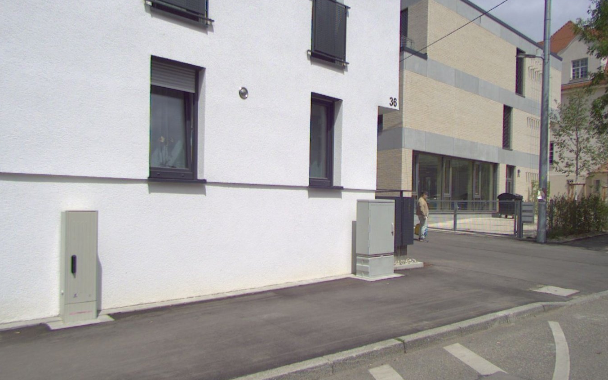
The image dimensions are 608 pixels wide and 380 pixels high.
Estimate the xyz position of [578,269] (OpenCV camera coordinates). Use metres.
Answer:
(5.90, 1.66, 9.92)

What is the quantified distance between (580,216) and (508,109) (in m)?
13.6

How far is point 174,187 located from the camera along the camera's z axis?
600cm

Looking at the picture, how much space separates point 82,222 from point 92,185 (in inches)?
22.1

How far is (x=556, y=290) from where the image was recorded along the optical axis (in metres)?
7.77

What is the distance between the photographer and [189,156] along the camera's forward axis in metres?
6.28

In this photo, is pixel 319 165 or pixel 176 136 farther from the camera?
pixel 319 165

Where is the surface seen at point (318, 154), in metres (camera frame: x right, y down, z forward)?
(0.25, -0.63, 8.35)

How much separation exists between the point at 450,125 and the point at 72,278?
21.9m

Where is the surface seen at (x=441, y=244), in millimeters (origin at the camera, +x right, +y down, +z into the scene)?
(4239, 1625, 13981)

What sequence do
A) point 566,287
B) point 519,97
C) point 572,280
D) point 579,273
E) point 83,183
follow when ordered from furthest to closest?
point 519,97 → point 579,273 → point 572,280 → point 566,287 → point 83,183

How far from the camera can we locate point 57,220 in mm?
4993

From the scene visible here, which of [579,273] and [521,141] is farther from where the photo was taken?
[521,141]

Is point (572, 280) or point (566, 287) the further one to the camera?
point (572, 280)

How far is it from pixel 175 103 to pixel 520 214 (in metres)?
14.1

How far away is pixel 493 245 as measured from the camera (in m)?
13.9

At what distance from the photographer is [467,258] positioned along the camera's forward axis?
11.2m

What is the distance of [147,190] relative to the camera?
5750 millimetres

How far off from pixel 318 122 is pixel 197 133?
2800mm

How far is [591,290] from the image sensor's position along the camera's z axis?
25.6 feet

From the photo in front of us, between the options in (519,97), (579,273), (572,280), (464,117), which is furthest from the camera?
(519,97)

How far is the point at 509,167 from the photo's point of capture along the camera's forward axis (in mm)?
28652

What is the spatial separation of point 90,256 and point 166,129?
2130mm
